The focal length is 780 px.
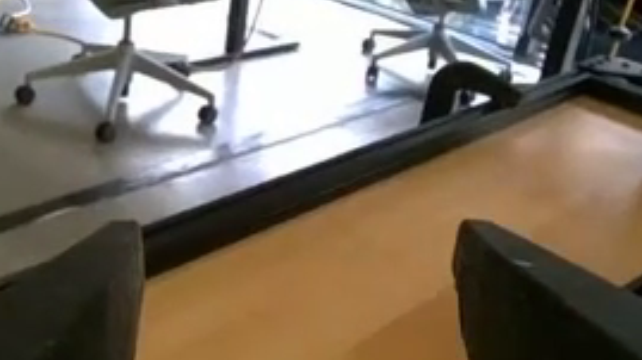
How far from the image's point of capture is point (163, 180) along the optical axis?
2.114 m

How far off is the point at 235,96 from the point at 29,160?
88.8 cm

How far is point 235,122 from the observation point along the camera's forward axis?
2.544m

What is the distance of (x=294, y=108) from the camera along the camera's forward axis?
9.001 feet

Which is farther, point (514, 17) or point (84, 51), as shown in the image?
point (514, 17)

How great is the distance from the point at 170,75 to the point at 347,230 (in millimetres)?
2170

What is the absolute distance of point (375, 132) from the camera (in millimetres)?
2683

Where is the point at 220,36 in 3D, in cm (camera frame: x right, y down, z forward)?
(-43.3, -61.0, 323.2)

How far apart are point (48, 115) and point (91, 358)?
244.5cm

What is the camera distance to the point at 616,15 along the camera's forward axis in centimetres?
236.2

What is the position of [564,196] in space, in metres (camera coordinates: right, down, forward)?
(0.169, 0.011, 0.567)

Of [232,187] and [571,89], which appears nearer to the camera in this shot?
[571,89]

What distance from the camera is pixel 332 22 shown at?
3.623 m

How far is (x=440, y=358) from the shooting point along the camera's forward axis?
380 millimetres

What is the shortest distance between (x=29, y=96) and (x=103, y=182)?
0.595 metres

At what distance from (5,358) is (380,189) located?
1.527 ft

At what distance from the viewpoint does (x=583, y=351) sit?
0.254ft

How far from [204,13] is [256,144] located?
3.998 ft

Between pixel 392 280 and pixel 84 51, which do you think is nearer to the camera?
pixel 392 280

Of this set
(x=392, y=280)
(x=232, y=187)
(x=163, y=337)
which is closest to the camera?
(x=163, y=337)

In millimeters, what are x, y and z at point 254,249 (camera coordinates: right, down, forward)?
(-39, 38, 435)

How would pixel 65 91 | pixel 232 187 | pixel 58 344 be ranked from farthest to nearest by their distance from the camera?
pixel 65 91, pixel 232 187, pixel 58 344

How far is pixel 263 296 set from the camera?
395 mm
